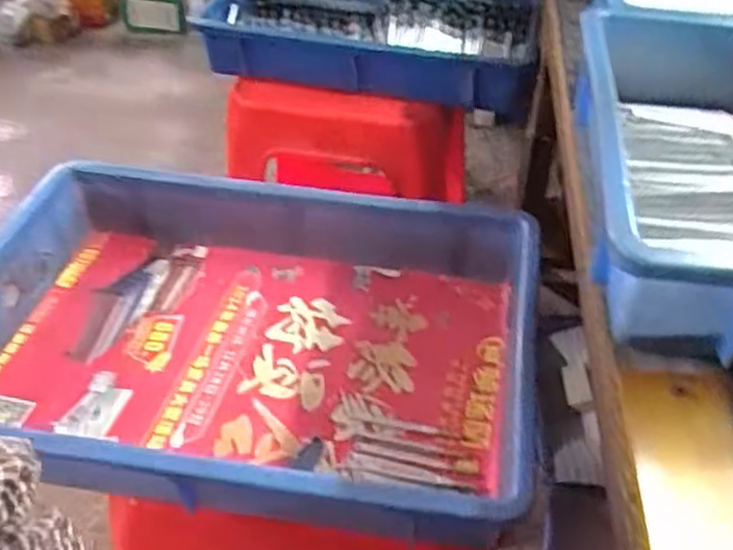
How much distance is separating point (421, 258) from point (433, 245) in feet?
0.067

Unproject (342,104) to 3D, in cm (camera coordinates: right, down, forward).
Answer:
(-3.0, -21.4, 91.2)

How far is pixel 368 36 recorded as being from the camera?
36.50 inches

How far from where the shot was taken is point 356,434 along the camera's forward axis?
54.1cm

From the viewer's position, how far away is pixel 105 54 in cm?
205.7

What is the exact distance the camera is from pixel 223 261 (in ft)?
2.260

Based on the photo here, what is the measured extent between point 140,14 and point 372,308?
1877 millimetres

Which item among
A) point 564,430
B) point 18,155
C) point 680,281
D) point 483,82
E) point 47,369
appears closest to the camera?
point 680,281

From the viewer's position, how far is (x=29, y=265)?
63.4 cm

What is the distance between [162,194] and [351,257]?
0.589ft

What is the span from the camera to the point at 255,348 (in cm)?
60.6

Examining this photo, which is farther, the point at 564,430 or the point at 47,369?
the point at 564,430

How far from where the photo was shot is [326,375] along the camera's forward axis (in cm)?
58.6

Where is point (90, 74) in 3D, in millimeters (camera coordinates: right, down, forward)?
(-757, -551, 2036)

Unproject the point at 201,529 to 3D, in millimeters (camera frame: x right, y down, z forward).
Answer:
(-114, 178, 514)

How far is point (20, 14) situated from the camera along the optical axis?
2017mm

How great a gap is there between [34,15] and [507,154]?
1.484 meters

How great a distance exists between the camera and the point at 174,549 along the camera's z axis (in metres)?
0.533

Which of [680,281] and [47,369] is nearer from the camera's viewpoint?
[680,281]

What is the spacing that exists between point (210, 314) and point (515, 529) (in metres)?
0.590

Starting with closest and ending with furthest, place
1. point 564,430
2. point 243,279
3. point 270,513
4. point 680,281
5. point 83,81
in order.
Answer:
point 680,281, point 270,513, point 243,279, point 564,430, point 83,81

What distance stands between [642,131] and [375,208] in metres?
0.232

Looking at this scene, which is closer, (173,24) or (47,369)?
(47,369)
